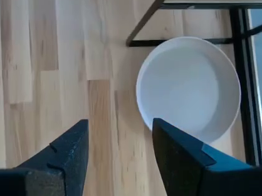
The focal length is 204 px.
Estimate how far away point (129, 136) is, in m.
0.34
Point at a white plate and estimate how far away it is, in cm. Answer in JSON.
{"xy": [189, 87], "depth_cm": 35.9}
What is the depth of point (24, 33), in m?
0.33
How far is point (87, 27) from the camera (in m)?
0.34
